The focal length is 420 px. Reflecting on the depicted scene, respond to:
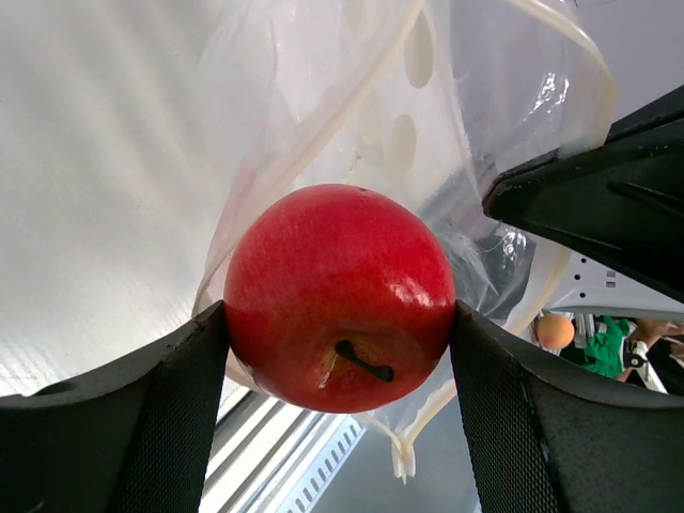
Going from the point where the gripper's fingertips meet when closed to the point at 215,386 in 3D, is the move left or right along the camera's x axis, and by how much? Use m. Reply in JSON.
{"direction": "left", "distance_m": 0.037}

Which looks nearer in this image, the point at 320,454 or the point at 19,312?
the point at 19,312

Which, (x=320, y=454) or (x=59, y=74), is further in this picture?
(x=320, y=454)

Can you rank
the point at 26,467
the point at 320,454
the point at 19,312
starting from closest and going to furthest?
1. the point at 26,467
2. the point at 19,312
3. the point at 320,454

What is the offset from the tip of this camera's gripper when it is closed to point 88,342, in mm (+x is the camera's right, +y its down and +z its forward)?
(-158, 34, 108)

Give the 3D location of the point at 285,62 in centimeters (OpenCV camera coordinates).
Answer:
(-5.4, -17.9, 37.6)

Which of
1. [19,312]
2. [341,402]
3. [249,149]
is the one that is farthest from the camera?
[249,149]

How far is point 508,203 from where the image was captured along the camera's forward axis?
0.148 meters

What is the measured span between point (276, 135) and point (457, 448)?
1.714 feet

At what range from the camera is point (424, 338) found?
129 millimetres

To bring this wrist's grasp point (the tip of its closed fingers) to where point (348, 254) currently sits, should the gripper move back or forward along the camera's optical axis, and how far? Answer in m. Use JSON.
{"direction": "back", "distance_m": 0.028}

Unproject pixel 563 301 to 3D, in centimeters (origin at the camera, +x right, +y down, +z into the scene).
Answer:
(22.4, 4.3, 42.7)

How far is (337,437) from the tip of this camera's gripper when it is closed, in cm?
32.2

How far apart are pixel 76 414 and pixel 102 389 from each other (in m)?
0.015

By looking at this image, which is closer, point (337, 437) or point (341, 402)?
point (341, 402)

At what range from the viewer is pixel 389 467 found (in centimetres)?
49.4

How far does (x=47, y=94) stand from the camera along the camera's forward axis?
0.241 metres

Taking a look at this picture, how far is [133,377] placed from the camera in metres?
0.082

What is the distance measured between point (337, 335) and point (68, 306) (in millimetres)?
206

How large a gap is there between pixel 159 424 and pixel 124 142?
9.53 inches

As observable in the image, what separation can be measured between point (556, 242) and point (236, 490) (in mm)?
313

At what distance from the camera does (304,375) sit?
0.429 feet

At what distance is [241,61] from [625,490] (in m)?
0.367

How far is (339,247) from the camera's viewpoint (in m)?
0.122

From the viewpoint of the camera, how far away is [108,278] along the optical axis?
266 mm

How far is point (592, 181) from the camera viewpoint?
13.8cm

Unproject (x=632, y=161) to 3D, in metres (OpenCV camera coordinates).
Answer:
(0.091, -0.031, 0.131)
